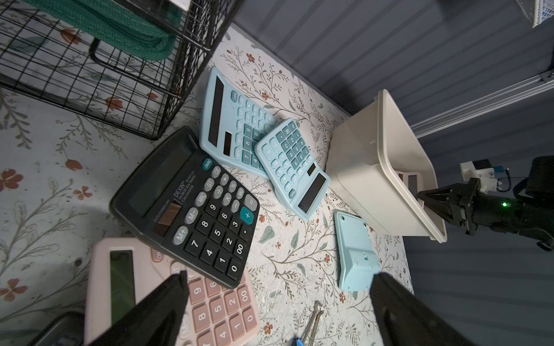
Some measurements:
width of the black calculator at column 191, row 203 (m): 0.15
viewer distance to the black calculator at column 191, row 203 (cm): 21
